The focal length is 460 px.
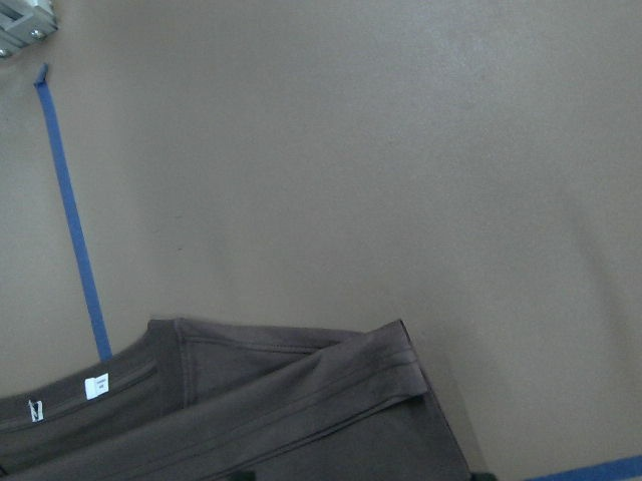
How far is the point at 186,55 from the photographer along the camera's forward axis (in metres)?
0.318

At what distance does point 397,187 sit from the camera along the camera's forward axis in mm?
274

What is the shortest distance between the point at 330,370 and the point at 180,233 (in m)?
0.133

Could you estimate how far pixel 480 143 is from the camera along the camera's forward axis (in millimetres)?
264

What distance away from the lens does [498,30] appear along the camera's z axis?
267mm

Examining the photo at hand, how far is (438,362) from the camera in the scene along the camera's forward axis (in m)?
0.260

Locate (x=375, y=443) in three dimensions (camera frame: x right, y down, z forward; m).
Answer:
(0.030, 0.115, 0.260)

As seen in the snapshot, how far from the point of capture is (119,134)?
326mm

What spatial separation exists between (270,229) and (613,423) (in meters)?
0.215

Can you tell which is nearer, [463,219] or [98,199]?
[463,219]

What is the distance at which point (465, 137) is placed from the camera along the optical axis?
26.6 centimetres

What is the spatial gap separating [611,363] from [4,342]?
392mm

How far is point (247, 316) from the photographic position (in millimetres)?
291

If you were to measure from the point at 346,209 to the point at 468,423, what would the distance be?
0.138 m

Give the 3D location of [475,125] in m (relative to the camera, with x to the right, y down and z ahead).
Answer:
(0.088, -0.065, 0.265)

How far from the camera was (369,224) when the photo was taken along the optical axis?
27.6cm

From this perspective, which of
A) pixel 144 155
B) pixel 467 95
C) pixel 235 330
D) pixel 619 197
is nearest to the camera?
pixel 619 197

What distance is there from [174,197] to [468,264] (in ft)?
0.634

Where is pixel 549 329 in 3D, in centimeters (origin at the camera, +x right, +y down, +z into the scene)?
(12.1, 4.8, 24.8)

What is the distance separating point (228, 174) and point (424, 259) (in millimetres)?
136

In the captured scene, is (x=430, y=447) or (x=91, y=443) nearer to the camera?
(x=430, y=447)

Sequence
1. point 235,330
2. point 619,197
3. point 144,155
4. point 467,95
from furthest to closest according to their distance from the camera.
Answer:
1. point 144,155
2. point 235,330
3. point 467,95
4. point 619,197

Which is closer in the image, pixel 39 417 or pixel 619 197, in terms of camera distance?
pixel 619 197
